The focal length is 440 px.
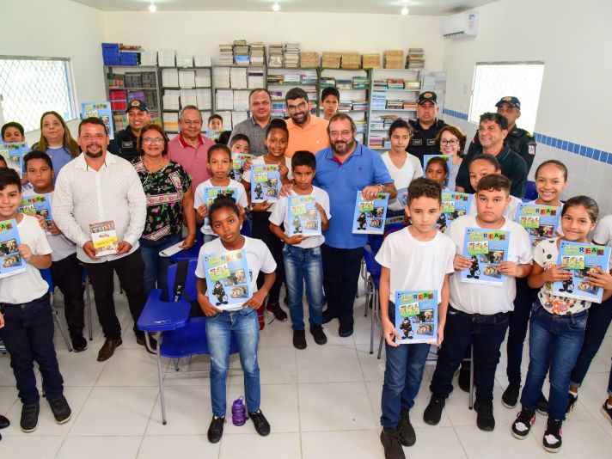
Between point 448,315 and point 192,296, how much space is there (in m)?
1.59

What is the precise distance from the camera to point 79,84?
7217mm

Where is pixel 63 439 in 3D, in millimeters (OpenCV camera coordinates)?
(-1423, 1231, 2586)

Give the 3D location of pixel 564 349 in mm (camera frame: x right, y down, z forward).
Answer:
(1417, 658, 2450)

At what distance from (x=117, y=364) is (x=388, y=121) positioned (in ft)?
24.0

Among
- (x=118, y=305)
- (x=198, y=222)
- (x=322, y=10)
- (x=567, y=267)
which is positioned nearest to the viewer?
(x=567, y=267)

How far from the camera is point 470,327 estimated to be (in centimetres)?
253

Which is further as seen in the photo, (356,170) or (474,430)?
(356,170)

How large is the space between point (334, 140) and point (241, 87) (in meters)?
5.92

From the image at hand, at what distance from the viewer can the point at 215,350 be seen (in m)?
2.50

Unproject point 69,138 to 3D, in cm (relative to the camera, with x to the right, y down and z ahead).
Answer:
(-206, -79, 383)

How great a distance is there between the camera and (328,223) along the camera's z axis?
3.30 m

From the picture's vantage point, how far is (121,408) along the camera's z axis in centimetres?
284

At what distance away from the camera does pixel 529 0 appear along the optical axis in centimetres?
563

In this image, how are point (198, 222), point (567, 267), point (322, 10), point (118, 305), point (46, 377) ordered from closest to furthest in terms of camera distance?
point (567, 267), point (46, 377), point (198, 222), point (118, 305), point (322, 10)

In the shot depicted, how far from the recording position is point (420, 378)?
8.40 feet

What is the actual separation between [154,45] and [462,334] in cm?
817

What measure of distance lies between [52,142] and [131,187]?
134 centimetres

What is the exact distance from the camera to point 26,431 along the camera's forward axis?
2.63m

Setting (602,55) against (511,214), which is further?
(602,55)

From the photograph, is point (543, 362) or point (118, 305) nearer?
point (543, 362)

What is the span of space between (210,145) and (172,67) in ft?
17.7

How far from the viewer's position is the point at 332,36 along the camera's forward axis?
8.63m
